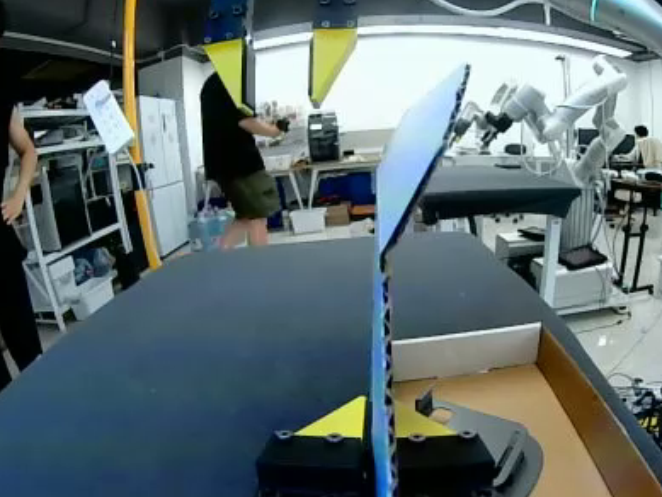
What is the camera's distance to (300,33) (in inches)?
163.88

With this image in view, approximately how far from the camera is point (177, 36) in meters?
4.17

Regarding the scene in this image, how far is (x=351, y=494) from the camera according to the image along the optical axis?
0.217 feet

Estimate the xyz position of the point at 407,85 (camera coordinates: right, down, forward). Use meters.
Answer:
(0.984, -2.239, 4.482)

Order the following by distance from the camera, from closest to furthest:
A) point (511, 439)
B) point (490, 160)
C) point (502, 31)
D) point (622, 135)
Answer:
point (511, 439) → point (622, 135) → point (490, 160) → point (502, 31)

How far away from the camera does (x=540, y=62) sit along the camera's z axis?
4.11 metres

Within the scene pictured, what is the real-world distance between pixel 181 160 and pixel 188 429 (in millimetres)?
4823

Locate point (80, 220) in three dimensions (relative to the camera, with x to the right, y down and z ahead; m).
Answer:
(-2.296, -0.288, 2.696)

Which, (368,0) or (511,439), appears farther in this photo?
(368,0)

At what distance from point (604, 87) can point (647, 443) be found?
4.740 ft

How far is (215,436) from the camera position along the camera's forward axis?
0.24 m

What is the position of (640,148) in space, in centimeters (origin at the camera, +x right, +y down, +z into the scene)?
(426.2, -151.9, 351.2)

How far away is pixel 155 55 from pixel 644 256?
246.39 inches

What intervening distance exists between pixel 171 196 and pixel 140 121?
3.421 feet

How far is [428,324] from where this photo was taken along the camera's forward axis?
1.193 ft

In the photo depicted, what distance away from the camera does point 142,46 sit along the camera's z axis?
3742 millimetres

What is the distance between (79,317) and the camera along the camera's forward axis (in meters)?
2.43

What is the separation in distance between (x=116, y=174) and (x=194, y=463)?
378.9cm

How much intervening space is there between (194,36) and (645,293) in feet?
18.94

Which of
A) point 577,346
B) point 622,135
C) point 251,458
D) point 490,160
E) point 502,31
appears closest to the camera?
point 251,458

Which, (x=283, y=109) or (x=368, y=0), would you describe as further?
(x=283, y=109)

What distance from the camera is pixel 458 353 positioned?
264mm
